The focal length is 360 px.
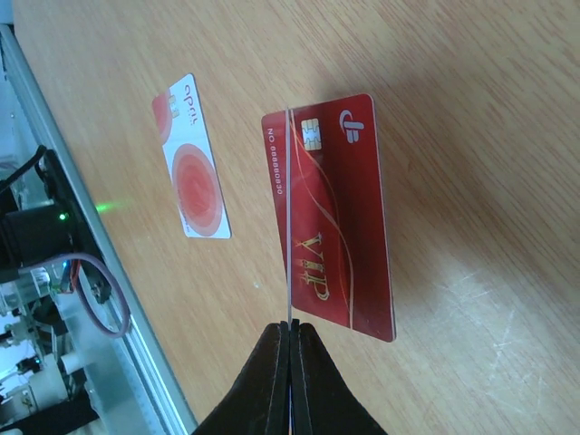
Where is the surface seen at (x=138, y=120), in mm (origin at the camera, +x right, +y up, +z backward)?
(-100, 63, -238)

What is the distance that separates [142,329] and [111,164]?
17.0 cm

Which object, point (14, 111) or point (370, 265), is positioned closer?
point (370, 265)

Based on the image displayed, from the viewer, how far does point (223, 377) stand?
244 mm

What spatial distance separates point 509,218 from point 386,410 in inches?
3.58

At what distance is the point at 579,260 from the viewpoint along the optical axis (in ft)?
0.262

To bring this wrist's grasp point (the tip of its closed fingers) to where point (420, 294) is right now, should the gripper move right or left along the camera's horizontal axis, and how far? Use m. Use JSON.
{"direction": "right", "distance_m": 0.042}

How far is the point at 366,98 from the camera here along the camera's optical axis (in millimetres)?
108

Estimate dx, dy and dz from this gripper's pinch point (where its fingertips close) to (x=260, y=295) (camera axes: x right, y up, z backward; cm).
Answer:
(-1.4, -0.7, -8.7)

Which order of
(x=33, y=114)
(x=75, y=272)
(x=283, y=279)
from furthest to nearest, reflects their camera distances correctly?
(x=33, y=114)
(x=75, y=272)
(x=283, y=279)

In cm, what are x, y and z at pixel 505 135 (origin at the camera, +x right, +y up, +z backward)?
(5.2, 1.9, -8.4)

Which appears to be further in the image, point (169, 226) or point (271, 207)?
point (169, 226)

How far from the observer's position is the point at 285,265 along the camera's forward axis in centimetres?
15.8

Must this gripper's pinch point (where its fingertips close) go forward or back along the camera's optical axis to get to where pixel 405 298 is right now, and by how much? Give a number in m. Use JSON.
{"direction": "forward", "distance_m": 0.022}

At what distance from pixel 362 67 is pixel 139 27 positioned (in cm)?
15.7

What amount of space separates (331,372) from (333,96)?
0.086 metres

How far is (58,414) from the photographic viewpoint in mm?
841

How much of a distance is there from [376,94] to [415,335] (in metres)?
0.079

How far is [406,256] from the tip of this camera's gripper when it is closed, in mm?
46

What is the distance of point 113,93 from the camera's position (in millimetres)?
257

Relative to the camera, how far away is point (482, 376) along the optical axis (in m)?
0.104

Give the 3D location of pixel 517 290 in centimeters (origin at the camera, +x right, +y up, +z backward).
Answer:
(5.9, -2.0, -9.1)

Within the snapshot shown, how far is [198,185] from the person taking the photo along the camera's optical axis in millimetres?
199

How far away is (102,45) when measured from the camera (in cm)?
24.9

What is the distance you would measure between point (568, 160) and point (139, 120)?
232mm

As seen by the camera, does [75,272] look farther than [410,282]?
Yes

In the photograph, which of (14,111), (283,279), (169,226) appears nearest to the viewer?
(283,279)
